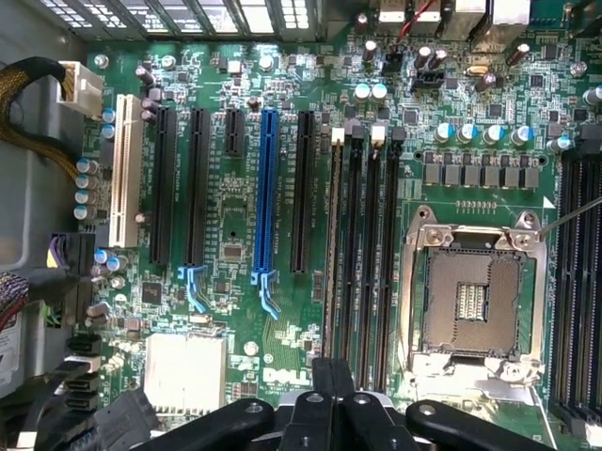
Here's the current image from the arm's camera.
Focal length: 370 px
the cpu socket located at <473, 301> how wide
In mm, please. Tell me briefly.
Measured across, the cpu socket located at <473, 301> comes to 77 millimetres.
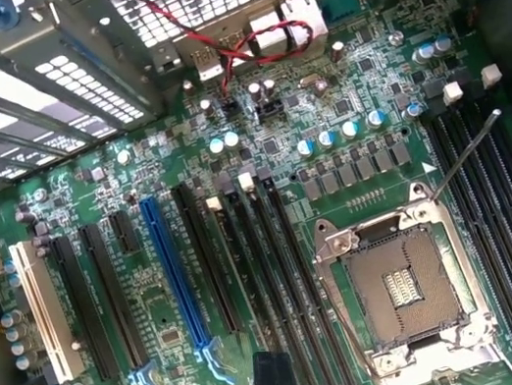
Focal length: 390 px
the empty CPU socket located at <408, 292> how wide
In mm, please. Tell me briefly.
Measured across, the empty CPU socket located at <408, 292> comes to 49 millimetres.
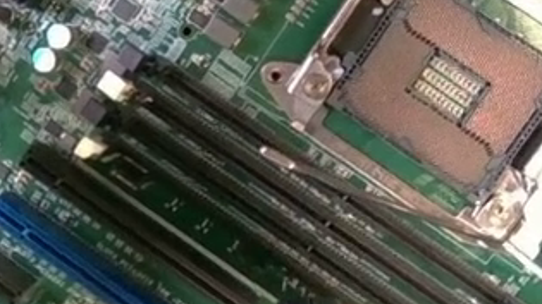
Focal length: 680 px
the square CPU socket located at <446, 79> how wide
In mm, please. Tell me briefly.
Measured across, the square CPU socket located at <446, 79> comes to 58 millimetres.
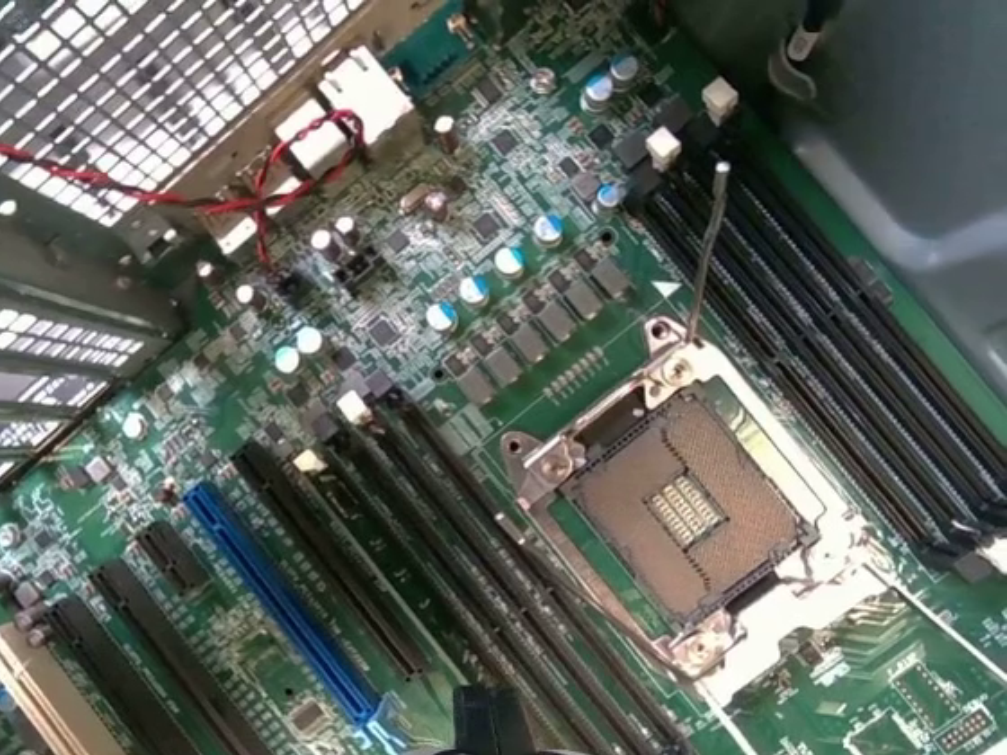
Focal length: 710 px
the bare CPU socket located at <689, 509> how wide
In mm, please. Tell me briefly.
Measured across, the bare CPU socket located at <689, 509> comes to 49 millimetres.
